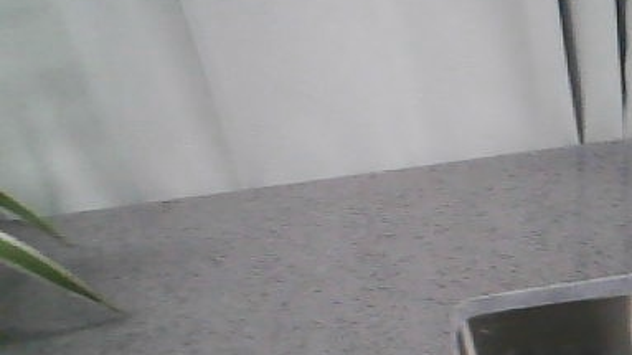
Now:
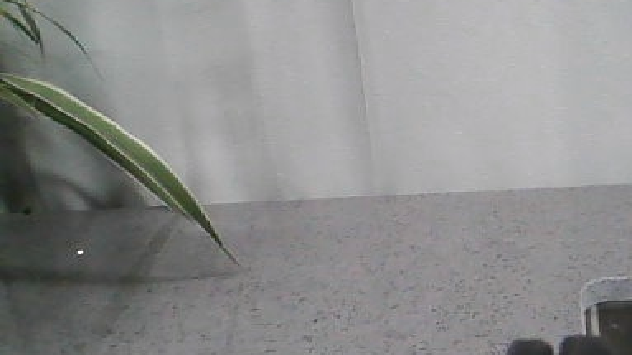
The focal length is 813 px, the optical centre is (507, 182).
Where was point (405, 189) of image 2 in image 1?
[271, 180]
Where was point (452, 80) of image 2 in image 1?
[306, 79]
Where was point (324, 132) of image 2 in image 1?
[180, 137]
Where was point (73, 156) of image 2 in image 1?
out of view
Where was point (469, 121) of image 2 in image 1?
[327, 115]
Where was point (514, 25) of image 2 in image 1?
[361, 24]
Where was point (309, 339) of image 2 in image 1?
out of view
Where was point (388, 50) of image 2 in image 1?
[235, 58]
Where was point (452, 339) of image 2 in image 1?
out of view
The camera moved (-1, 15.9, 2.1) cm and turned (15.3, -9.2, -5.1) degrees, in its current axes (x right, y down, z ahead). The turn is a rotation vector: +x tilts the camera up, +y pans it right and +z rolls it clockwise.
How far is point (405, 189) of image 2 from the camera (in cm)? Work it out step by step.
In image 1: (271, 180)
Lens distortion: small
Without the rotation = (271, 180) rotated by (-15.3, 9.2, 5.1) degrees = (394, 383)
Parallax in y = 383 - 189 = 194 px
Pixels from centre = 383 - 182 = 201 px
Depth = (focal length * move down - pixels from centre * move ahead) / parallax = (813 * 15.9 - 201 * 2.1) / 194 = (12926.7 - 422.1) / 194 = 12504.6 / 194 = 64.5 cm
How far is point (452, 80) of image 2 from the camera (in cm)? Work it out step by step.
In image 1: (306, 79)
Lens distortion: small
Without the rotation = (306, 79) rotated by (-15.3, 9.2, 5.1) degrees = (441, 286)
Parallax in y = 286 - 80 = 206 px
Pixels from centre = 286 - 182 = 104 px
Depth = (focal length * move down - pixels from centre * move ahead) / parallax = (813 * 15.9 - 104 * 2.1) / 206 = (12926.7 - 218.4) / 206 = 12708.3 / 206 = 61.7 cm
